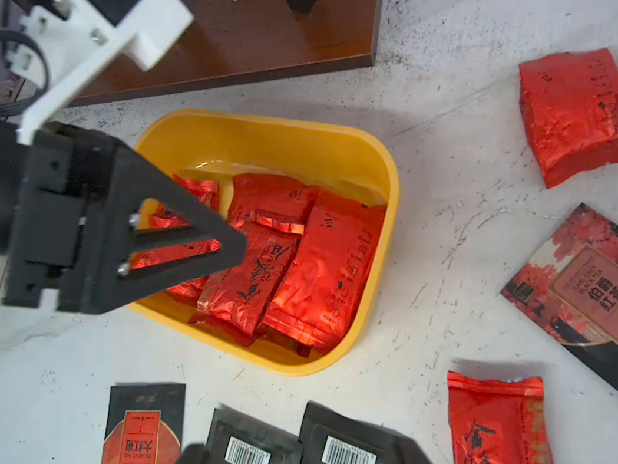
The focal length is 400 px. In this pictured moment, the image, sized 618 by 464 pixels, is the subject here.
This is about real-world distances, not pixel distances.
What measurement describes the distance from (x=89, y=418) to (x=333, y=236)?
28.6 cm

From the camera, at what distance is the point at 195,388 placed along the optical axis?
1.099 ft

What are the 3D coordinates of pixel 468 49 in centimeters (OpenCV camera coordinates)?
(13.5, -14.5, 34.5)

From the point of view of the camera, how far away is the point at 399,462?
0.286ft

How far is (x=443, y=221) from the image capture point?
30.7cm

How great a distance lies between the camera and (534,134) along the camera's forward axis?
28.7cm

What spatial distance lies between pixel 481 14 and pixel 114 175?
1.101 ft

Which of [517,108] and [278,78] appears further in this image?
[278,78]

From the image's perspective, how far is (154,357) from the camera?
358mm

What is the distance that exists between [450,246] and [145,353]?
0.922 feet

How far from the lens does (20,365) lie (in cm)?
41.0

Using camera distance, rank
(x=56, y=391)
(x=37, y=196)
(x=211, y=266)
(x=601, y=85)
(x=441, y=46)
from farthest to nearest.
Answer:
(x=56, y=391)
(x=441, y=46)
(x=601, y=85)
(x=211, y=266)
(x=37, y=196)

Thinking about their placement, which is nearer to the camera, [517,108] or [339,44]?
[517,108]

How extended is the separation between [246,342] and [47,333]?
0.28 m

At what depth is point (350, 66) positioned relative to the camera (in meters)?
0.38

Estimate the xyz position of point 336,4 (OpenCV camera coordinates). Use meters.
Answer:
(0.026, -0.206, 0.390)

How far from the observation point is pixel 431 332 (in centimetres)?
28.6
